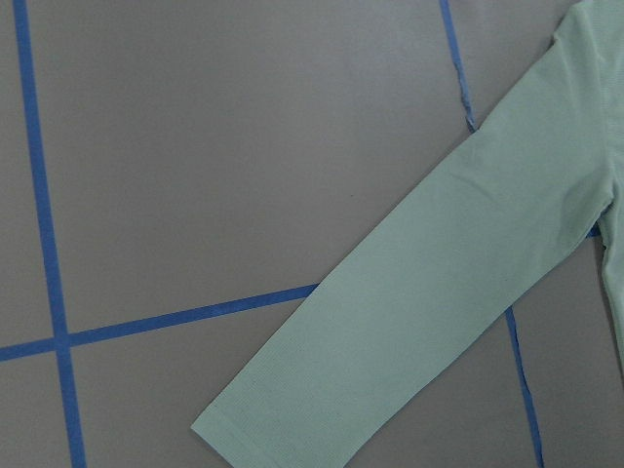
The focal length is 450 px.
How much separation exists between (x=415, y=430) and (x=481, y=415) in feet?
0.228

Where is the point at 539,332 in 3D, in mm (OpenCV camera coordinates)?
(231, 98, 461)

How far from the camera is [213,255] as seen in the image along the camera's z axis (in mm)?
387

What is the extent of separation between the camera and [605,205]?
1.630ft

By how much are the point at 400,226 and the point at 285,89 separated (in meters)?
0.168

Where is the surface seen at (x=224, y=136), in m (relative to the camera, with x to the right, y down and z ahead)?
(-0.078, -0.089, 0.402)

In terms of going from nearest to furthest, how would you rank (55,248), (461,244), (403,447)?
(55,248)
(403,447)
(461,244)

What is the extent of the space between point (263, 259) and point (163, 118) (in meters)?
0.149

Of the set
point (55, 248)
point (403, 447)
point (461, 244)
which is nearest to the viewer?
point (55, 248)

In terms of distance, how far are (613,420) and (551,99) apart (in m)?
0.349

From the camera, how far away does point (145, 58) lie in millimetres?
393

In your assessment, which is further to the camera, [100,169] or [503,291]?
[503,291]

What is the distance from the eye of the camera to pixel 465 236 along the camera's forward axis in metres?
0.449

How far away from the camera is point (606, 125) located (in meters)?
0.516

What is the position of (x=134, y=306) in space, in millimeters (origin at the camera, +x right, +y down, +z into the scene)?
(-144, 57, 366)

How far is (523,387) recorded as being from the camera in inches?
17.65

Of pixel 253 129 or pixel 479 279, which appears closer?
pixel 253 129

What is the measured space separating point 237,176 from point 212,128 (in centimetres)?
4.8

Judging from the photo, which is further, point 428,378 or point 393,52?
point 393,52

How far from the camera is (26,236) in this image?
0.352 meters

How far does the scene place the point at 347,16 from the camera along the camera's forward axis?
17.66 inches

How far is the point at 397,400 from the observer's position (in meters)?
0.411

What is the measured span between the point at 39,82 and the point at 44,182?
8.4 centimetres
